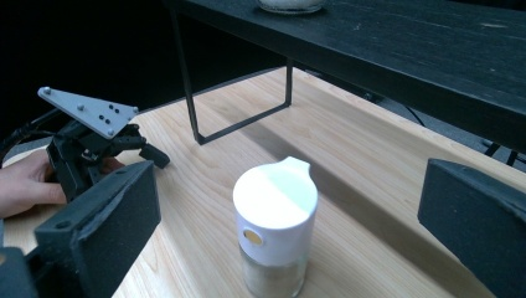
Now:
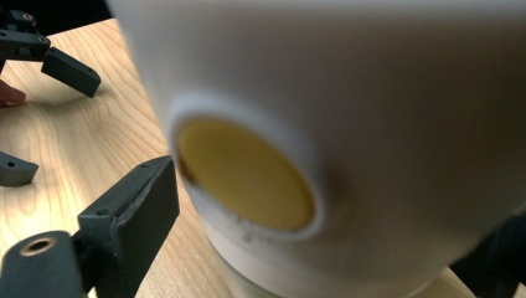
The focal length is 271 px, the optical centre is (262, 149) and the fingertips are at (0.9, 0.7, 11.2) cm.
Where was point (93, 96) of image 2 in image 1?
[163, 168]
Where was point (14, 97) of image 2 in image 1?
[118, 168]
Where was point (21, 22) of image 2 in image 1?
[133, 130]
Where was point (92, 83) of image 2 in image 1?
[165, 162]
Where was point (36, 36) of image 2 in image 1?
[139, 137]
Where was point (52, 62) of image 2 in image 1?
[146, 151]
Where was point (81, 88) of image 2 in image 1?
[158, 164]
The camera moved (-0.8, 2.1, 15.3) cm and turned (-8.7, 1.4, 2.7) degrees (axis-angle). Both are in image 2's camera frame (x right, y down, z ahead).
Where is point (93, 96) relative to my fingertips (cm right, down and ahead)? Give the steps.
Match in image 1: (163, 168)
Lens distortion: small
Without the rotation = (163, 168) rotated by (8.7, -1.4, -2.7) degrees = (156, 132)
Shift in x = 156 - 93 = 63 px
Pixels from centre = 156 - 262 = -106 px
Depth = (focal length * move right - pixels from centre * move ahead) / shift = (271 * (-0.8) - (-106) * 15.3) / 63 = (-216.8 - (-1621.8)) / 63 = 1405 / 63 = 22.3 cm
Right of the camera ≈ -14.1 cm
Down from the camera ≈ -4.4 cm
Offset = (right, down, depth) - fingertips = (-14.1, -4.4, 22.3) - (0.9, 0.7, 11.2) = (-15.0, -5.1, 11.1) cm
Between the fingers? no
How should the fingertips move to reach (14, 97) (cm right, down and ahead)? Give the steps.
Match in image 1: (118, 168)
Lens distortion: small
Without the rotation = (118, 168) rotated by (8.7, -1.4, -2.7) degrees = (110, 134)
Shift in x = 110 - 14 = 96 px
Pixels from centre = 110 - 262 = -152 px
Depth = (focal length * move right - pixels from centre * move ahead) / shift = (271 * (-0.8) - (-152) * 15.3) / 96 = (-216.8 - (-2325.6)) / 96 = 2108.8 / 96 = 22.0 cm
Right of the camera ≈ -20.4 cm
Down from the camera ≈ -4.2 cm
Offset = (right, down, depth) - fingertips = (-20.4, -4.2, 22.0) - (0.9, 0.7, 11.2) = (-21.3, -4.9, 10.8) cm
Between the fingers? no
